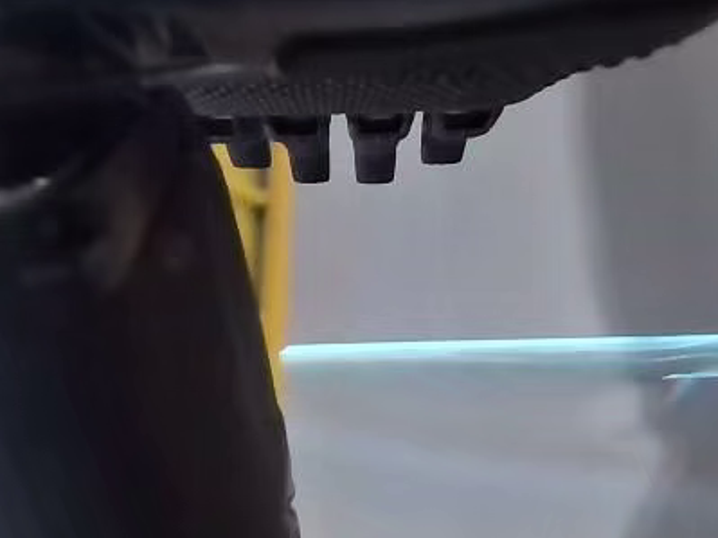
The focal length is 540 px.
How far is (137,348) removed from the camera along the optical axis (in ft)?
0.157

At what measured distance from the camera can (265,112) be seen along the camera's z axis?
0.211 feet

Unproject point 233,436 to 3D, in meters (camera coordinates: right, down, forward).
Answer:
(-0.014, 0.018, 0.058)

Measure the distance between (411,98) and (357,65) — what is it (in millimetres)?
13

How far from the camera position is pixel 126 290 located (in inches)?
1.82

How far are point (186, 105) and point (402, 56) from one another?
0.022 meters

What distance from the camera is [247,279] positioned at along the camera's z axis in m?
0.063

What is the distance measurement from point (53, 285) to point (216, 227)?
0.018 m

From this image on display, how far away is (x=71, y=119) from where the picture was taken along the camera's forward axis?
44mm

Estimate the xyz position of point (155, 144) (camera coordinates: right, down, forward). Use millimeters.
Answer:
(-18, -11, 47)

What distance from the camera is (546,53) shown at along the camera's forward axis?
0.181 feet

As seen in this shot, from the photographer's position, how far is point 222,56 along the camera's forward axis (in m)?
0.049

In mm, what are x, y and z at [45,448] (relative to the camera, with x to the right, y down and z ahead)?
(-27, 16, 45)

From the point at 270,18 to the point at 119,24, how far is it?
0.044ft

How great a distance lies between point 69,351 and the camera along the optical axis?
0.145 ft

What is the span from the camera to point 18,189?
0.039 m
